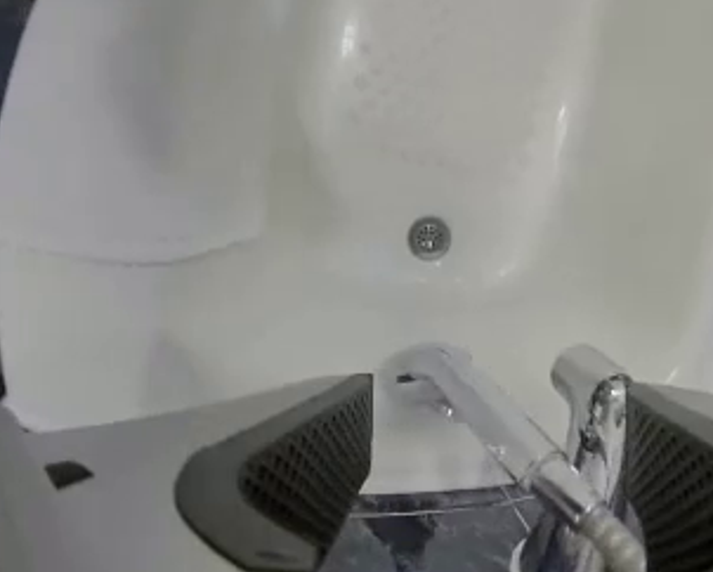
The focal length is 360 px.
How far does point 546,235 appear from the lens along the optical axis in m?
0.391

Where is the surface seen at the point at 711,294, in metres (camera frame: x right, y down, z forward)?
(0.390, 0.033, 0.276)

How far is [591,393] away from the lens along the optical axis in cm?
18.0

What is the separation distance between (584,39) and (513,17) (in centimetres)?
10.1

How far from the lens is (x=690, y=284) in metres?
0.281

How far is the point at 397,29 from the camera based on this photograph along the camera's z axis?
357mm

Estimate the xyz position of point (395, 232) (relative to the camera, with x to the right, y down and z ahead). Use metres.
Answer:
(0.043, -0.061, 0.417)

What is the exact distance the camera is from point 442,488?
0.291m

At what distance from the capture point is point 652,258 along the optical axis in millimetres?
302

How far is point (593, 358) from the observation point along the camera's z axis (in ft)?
0.650

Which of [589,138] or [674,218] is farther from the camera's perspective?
[589,138]

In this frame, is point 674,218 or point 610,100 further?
point 610,100

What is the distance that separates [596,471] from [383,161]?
0.359 metres

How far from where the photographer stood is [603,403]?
0.172 meters

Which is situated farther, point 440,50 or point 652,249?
point 440,50

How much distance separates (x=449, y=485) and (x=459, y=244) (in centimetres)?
25.7

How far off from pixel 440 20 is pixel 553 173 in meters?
0.241

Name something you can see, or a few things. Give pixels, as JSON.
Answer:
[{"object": "tap", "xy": [553, 476]}]
